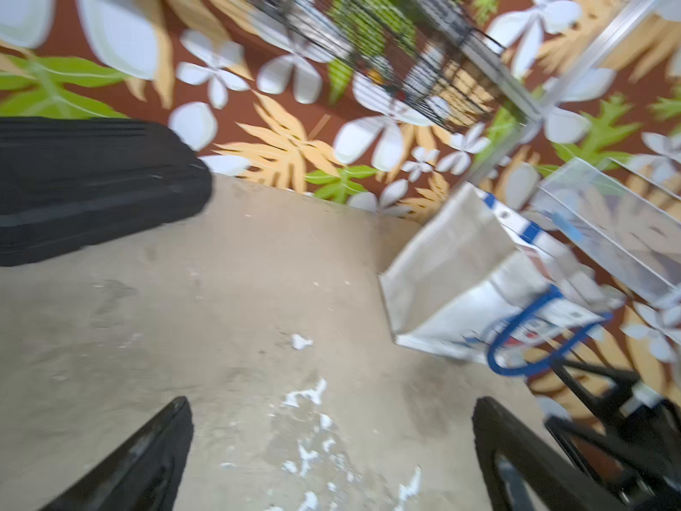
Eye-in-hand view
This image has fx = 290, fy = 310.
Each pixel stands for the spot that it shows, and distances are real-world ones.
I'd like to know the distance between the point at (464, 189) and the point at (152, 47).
Around 485 millimeters.
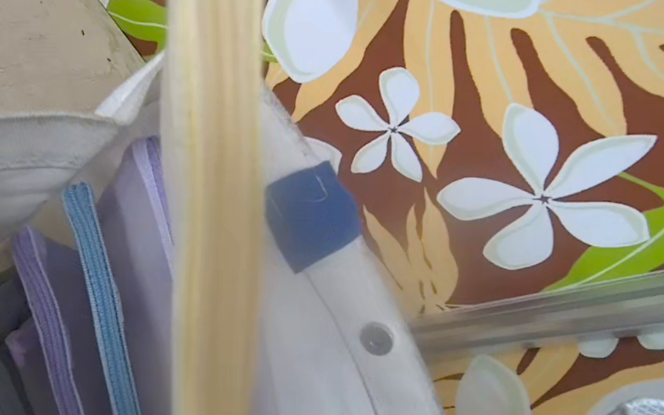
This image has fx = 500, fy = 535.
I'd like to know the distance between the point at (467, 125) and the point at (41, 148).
Around 370 millimeters.
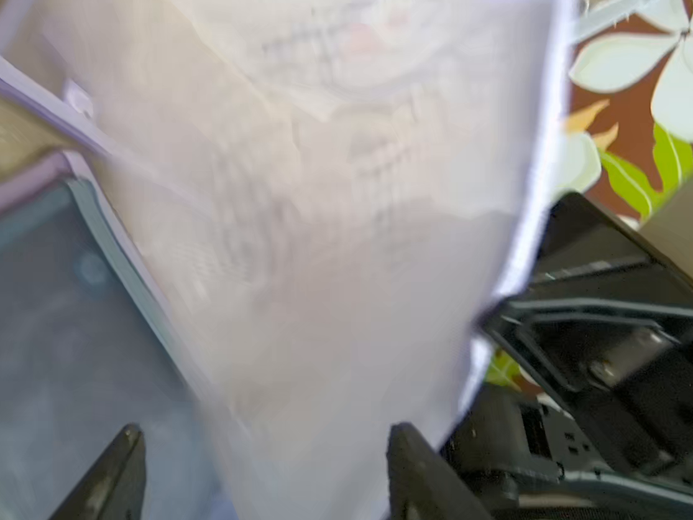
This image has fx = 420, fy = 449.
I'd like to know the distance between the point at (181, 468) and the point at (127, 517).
Around 171 millimeters.
